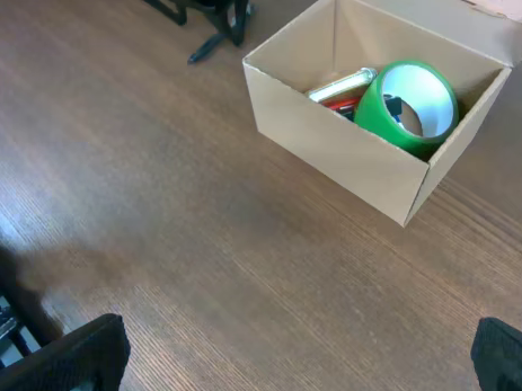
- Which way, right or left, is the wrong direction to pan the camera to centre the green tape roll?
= left
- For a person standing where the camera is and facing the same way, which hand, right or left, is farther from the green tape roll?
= left
